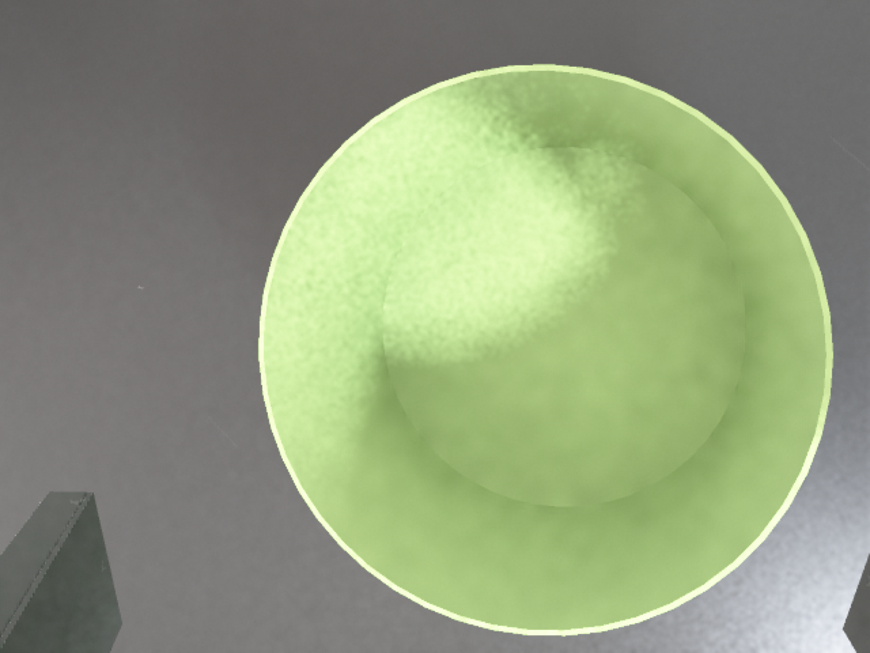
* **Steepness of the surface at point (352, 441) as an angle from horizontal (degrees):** 85 deg
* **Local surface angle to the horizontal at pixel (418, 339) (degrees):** 0 deg
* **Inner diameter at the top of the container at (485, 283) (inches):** 4.0 in
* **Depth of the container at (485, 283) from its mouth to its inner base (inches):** 2.4 in
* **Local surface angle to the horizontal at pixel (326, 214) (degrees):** 86 deg
